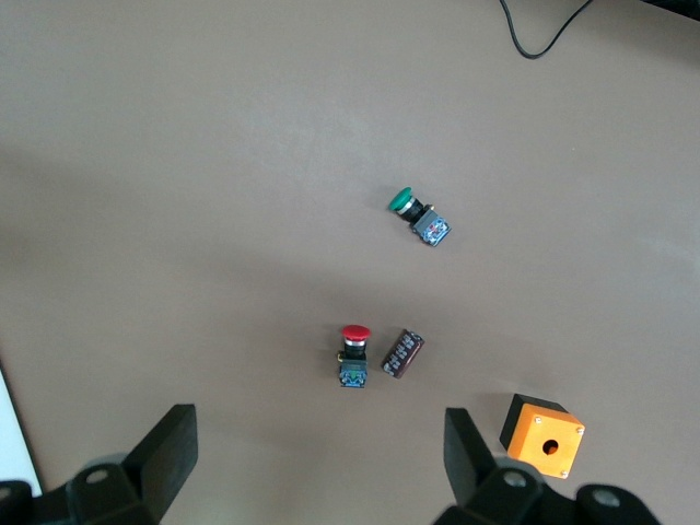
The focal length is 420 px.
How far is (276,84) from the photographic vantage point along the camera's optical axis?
0.535m

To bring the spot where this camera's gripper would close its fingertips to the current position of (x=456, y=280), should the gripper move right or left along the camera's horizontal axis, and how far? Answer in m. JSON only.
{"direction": "right", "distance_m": 0.152}

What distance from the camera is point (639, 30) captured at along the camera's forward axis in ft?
1.761

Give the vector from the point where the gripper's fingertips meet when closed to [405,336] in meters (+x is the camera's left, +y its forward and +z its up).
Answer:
(-0.081, 0.403, -0.037)

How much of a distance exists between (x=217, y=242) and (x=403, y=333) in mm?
279

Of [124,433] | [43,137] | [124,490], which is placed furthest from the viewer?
[124,433]

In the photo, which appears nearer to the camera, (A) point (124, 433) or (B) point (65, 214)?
(B) point (65, 214)

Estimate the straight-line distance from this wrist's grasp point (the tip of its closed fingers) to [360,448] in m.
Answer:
0.487

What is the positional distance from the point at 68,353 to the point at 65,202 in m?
0.206

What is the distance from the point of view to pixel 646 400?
0.605m

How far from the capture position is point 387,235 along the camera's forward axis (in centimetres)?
56.4

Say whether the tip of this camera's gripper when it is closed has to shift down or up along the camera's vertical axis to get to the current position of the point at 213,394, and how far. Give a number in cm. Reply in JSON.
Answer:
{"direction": "down", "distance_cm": 12.2}

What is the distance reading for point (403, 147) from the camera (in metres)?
0.549

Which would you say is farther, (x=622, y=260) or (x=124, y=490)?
(x=622, y=260)

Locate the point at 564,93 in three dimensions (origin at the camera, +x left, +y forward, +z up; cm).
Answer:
(-27.5, 54.5, 22.2)

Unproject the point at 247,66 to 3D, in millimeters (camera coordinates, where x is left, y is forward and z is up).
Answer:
(132, 531, 250)

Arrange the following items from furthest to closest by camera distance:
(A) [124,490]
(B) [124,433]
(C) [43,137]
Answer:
(B) [124,433], (C) [43,137], (A) [124,490]

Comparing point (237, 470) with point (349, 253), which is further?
point (237, 470)

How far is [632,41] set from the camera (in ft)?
1.766

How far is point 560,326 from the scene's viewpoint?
587 millimetres

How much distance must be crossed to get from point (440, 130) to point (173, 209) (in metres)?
0.363

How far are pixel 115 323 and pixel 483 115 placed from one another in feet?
1.851

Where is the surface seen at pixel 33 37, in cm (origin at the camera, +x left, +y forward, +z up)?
(39.6, 52.1, 28.1)

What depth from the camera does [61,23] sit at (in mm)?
520

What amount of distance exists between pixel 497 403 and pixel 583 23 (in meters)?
0.517

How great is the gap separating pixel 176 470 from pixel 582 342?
59.5cm

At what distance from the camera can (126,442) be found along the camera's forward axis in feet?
1.952
